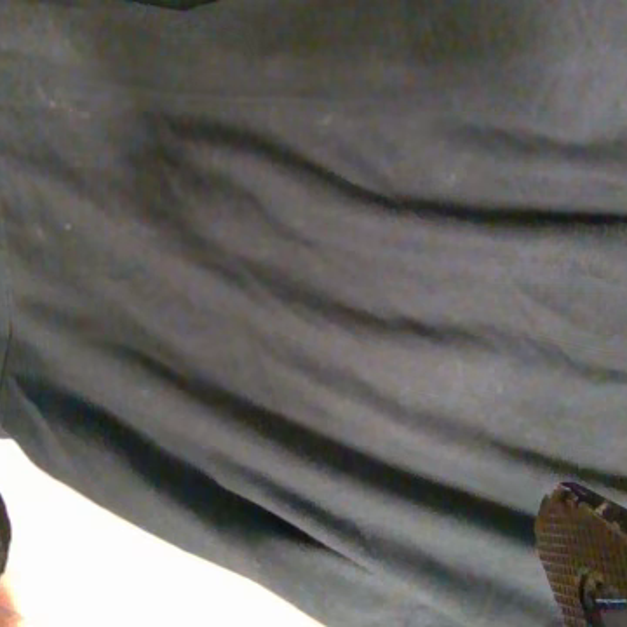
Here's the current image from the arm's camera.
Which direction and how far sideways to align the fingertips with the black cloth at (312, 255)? right: 0.6 inches
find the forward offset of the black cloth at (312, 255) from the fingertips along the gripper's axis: 6.0 inches
